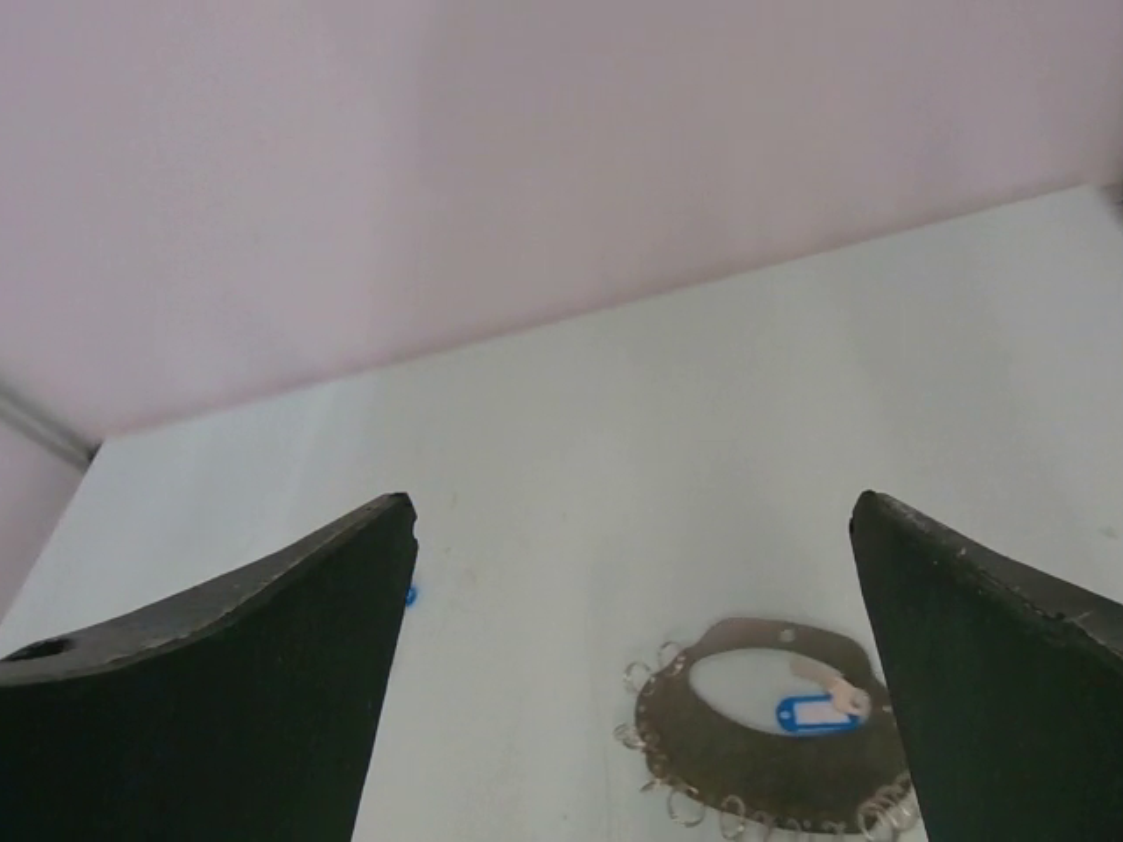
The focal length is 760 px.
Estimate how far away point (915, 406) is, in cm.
56.0
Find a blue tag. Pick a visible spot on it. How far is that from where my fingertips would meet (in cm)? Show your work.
Where the fingertips would meet: at (633, 511), depth: about 14.9 cm
Blue tag: at (808, 714), depth: about 45.2 cm
Ahead = object depth - fingertip depth = 45.2 - 14.9 = 30.3 cm
Right of the fingertips: about 10.4 cm
Down from the fingertips: about 15.7 cm
Total distance = sqrt(ahead^2 + right^2 + down^2) = sqrt(30.3^2 + 10.4^2 + 15.7^2) = 35.7 cm
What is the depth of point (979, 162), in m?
0.631
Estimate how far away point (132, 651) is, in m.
0.073
